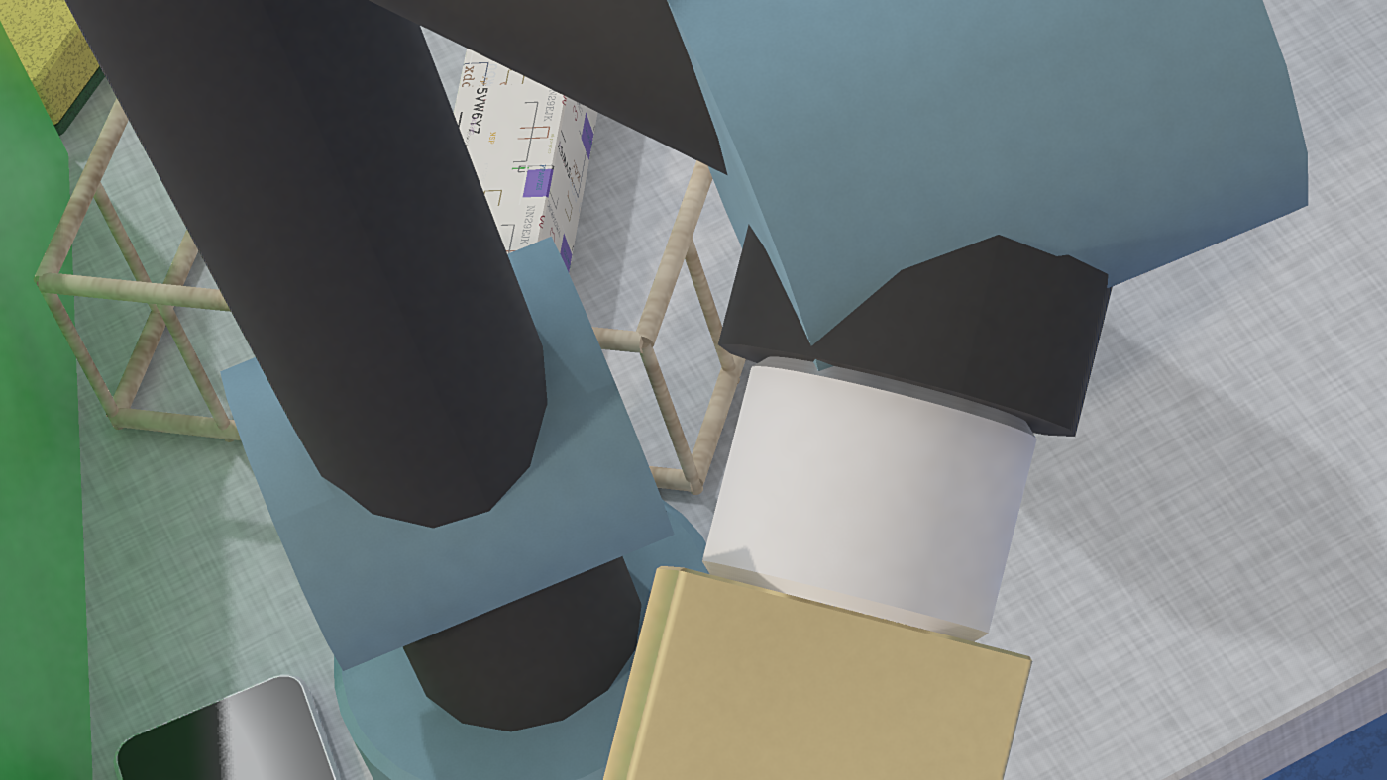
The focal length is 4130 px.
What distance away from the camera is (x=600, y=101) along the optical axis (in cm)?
92.9

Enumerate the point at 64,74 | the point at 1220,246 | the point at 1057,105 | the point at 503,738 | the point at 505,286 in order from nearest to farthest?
the point at 1057,105, the point at 505,286, the point at 503,738, the point at 1220,246, the point at 64,74

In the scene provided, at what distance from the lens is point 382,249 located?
114.6 cm

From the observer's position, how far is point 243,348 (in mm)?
1596

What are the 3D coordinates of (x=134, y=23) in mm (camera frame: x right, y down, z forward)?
(-138, -91, 1020)

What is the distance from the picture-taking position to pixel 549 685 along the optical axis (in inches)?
55.08

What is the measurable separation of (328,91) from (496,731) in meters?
0.402

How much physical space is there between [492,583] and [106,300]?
35.3 cm

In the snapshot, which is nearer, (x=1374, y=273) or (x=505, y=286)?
(x=505, y=286)

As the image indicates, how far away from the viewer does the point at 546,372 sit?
131.0 cm

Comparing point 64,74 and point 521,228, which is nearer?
point 521,228

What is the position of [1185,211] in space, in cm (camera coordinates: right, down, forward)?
(10.8, -3.9, 90.4)

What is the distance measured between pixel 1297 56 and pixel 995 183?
711 mm

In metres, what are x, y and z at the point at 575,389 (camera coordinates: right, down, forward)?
(-0.038, 0.000, 1.309)

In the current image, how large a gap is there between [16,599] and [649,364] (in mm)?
235

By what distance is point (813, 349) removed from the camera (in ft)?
2.938

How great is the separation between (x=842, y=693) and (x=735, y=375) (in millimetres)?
630

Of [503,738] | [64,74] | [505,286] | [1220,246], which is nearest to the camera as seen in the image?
[505,286]

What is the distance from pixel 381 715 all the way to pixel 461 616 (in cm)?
10.4

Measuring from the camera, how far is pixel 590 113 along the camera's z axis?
162.0 centimetres

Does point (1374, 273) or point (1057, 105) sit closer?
point (1057, 105)

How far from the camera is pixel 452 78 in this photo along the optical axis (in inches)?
65.31

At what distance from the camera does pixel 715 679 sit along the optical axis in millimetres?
898
